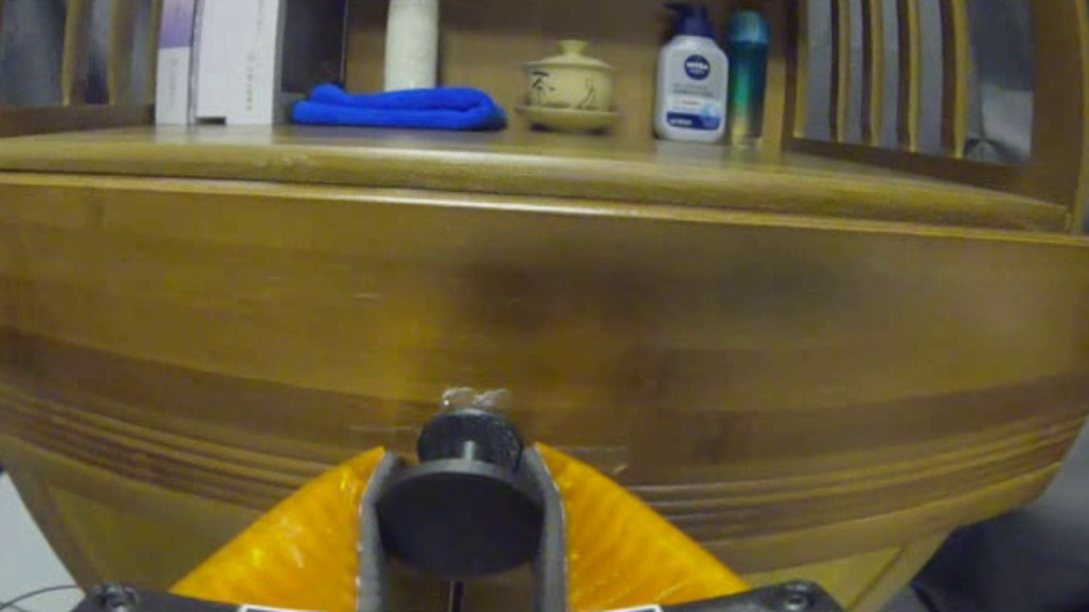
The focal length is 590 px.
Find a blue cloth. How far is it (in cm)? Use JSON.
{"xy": [426, 107], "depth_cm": 37.8}
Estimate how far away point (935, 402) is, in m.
0.13
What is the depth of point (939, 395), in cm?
13.2
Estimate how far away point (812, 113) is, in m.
0.45
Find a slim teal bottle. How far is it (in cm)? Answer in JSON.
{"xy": [749, 31], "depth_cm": 45.0}
